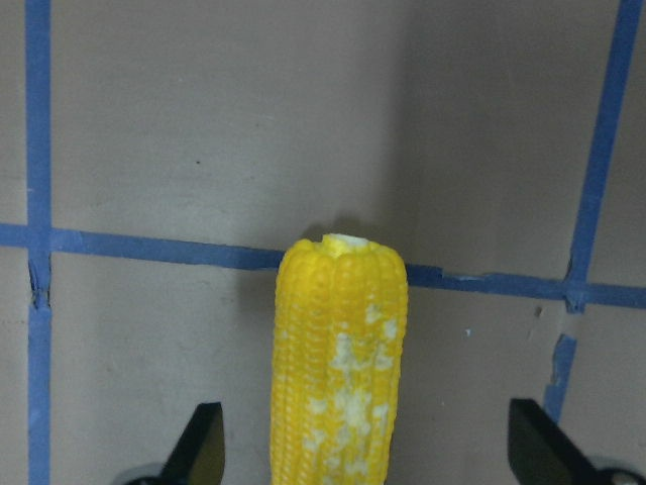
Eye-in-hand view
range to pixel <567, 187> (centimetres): 20.4
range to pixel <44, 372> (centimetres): 21.1
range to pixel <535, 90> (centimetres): 19.6
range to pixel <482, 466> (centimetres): 22.9
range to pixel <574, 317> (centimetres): 21.6
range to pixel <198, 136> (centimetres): 19.4
